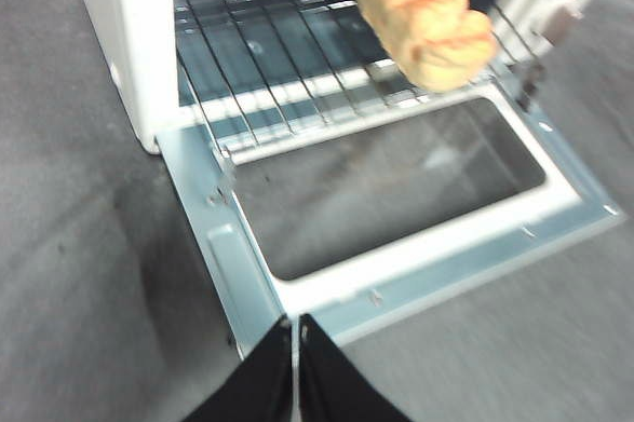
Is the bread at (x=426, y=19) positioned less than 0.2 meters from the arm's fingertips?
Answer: Nope.
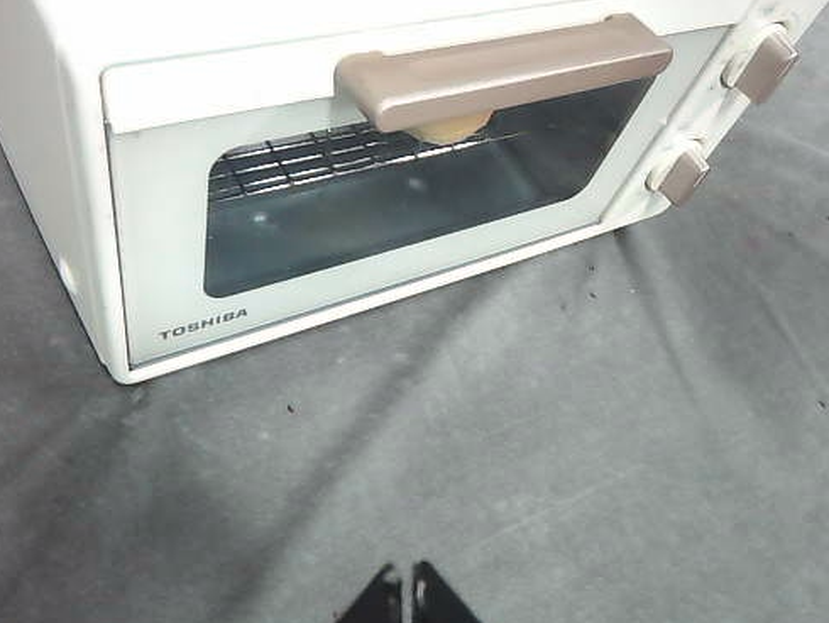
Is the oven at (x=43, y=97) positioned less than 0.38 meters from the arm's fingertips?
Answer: Yep.
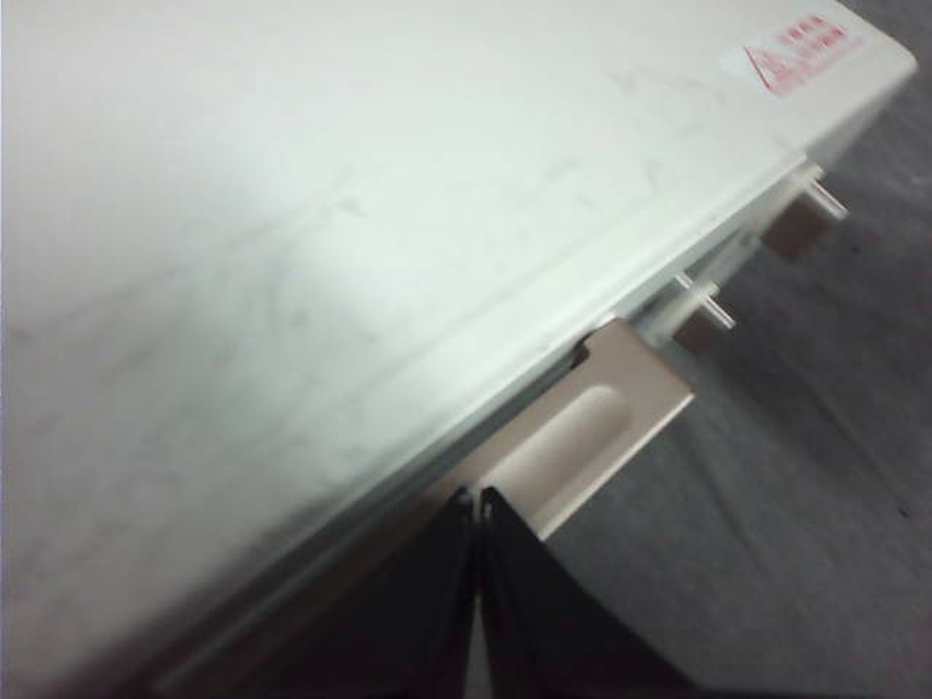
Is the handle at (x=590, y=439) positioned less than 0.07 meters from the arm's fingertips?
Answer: Yep.
